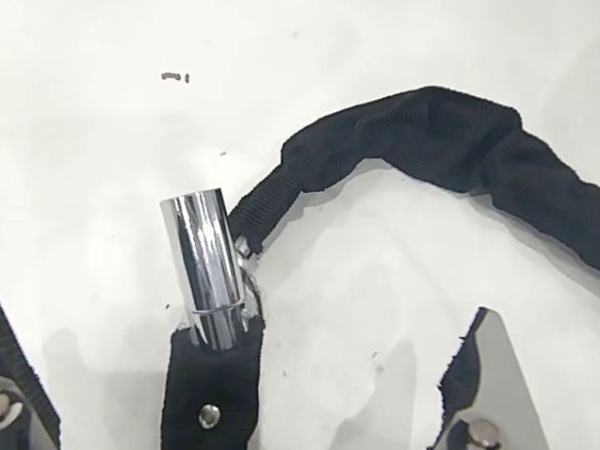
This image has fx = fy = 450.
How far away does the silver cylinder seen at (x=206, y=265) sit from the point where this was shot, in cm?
12.8 centimeters

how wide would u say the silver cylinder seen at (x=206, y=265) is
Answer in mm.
18 millimeters

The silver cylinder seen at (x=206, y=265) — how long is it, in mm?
46 millimeters

